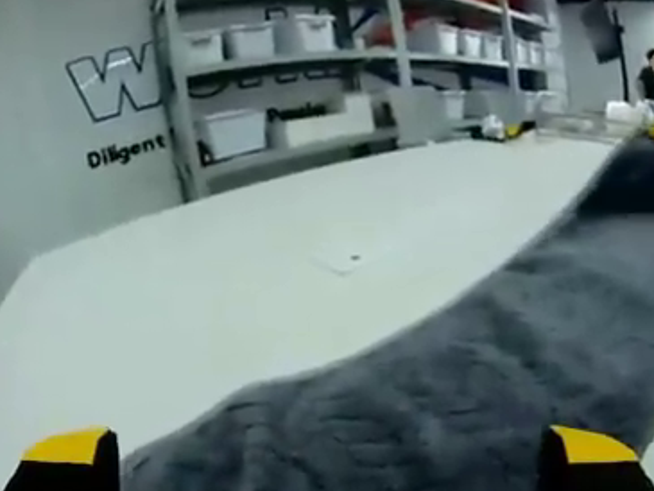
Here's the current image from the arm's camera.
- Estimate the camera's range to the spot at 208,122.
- 2.05 meters.
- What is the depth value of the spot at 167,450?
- 0.18 meters.
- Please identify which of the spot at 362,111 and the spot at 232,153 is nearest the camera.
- The spot at 232,153.
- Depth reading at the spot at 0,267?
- 1.74 meters.
